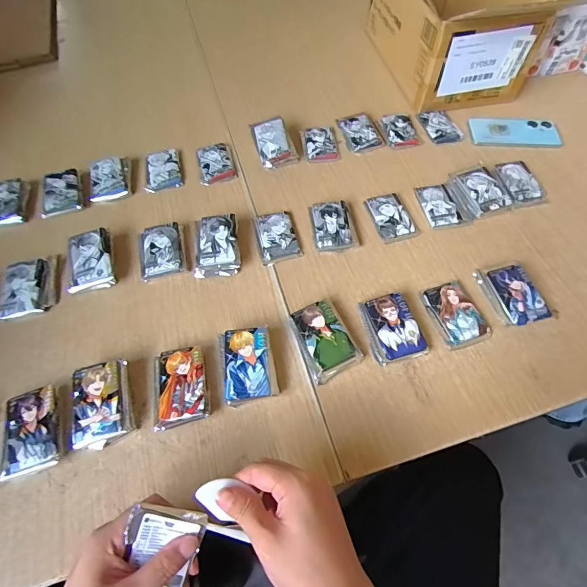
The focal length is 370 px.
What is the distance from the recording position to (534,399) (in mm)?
449

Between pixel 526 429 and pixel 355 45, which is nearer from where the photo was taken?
pixel 355 45

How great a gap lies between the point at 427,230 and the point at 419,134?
0.23m

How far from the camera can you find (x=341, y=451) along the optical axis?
42.6cm

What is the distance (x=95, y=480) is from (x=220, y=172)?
1.591ft

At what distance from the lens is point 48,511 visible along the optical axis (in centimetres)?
39.3

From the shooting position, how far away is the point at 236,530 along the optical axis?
0.33 m

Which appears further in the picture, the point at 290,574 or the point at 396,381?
the point at 396,381

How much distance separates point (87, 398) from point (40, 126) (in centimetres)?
66.5

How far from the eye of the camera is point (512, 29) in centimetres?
63.1

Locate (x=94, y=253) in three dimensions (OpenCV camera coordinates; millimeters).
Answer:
(-273, -55, 513)

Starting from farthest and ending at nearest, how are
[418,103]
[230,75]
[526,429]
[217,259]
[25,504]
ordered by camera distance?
[526,429], [230,75], [418,103], [217,259], [25,504]

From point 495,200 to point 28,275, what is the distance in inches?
26.84

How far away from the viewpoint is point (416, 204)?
607 millimetres

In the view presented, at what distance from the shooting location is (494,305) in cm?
50.7

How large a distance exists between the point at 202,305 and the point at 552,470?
108.6 cm

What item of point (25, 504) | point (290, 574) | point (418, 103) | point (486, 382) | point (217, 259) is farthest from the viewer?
point (418, 103)

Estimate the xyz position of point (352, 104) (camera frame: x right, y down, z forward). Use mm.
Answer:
(124, -401, 785)

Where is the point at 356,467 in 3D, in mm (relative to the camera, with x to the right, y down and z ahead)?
(70, 194, 419)

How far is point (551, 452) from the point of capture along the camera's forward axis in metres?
1.04

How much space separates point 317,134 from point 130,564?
2.201ft

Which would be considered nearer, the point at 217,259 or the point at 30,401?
the point at 30,401

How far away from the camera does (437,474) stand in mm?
593
